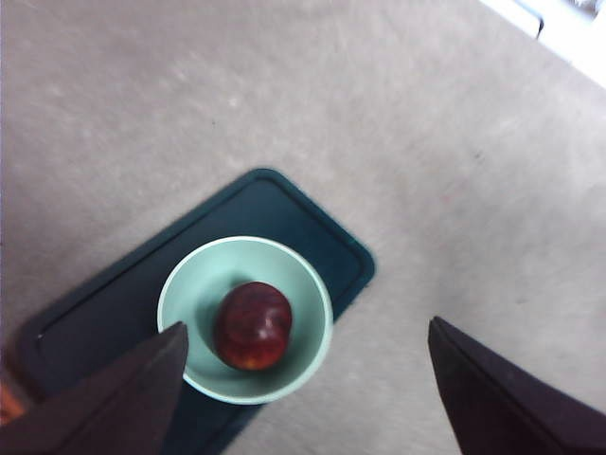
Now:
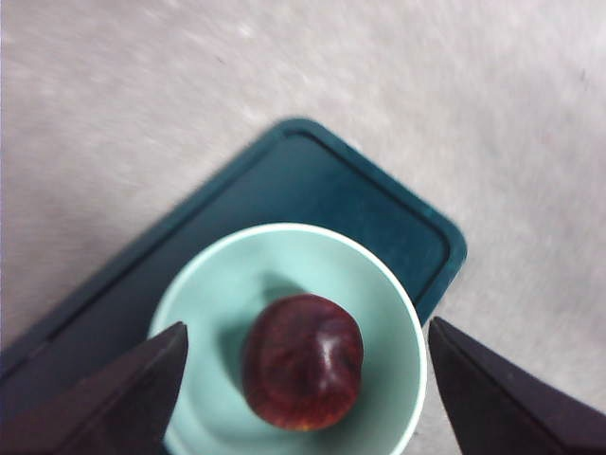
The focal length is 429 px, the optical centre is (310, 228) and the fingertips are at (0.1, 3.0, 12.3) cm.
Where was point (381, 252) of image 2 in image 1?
[314, 264]
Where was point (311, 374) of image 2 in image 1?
[257, 328]
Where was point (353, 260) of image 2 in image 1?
[291, 262]
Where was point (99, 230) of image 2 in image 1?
[119, 234]
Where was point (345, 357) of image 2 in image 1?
[279, 320]
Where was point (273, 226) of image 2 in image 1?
[240, 237]
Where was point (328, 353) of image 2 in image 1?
[268, 315]
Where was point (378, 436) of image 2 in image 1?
[295, 372]
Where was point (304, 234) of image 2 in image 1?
[260, 244]
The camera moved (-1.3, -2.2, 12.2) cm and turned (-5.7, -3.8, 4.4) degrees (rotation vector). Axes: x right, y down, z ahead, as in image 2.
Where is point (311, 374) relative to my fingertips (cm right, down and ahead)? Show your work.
In image 1: (257, 328)
Lens distortion: small
Without the rotation = (257, 328) rotated by (5.7, 3.8, -4.4) degrees = (292, 286)
Disparity in y = 286 − 374 = -88 px
Pixels from centre = 286 − 228 = 58 px
Depth = (focal length × move down − pixels from centre × move ahead) ÷ disparity = (429 × (-2.2) − 58 × 12.2) ÷ (-88) = (-943.8 − 707.6) ÷ (-88) = -1651.4 ÷ (-88) = 18.8 cm
Right of the camera = (x − centre x) × depth ÷ focal length = (311 − 310) × 18.8 ÷ 429 = 0.0 cm
Down from the camera = (y − centre y) × depth ÷ focal length = (374 − 228) × 18.8 ÷ 429 = 6.4 cm
From the fingertips = (right, down, depth) − fingertips = (0.0, 6.4, 18.8) − (0.1, 3.0, 12.3) = (-0.1, 3.4, 6.5) cm
Between the fingers? no
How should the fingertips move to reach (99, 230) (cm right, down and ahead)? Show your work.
In image 1: (119, 234)
Lens distortion: small
Without the rotation = (119, 234) rotated by (5.7, 3.8, -4.4) degrees = (151, 205)
Disparity in x = 151 − 99 = 52 px
Pixels from centre = 151 − 310 = -159 px
Depth = (focal length × move right − pixels from centre × move ahead) ÷ disparity = (429 × (-1.3) − (-159) × 12.2) ÷ 52 = (-557.7 − (-1939.8)) ÷ 52 = 1382.1 ÷ 52 = 26.6 cm
Right of the camera ≈ -12.9 cm
Down from the camera ≈ 0.2 cm
From the fingertips = (right, down, depth) − fingertips = (-12.9, 0.2, 26.6) − (0.1, 3.0, 12.3) = (-13.0, -2.8, 14.3) cm
Between the fingers? no
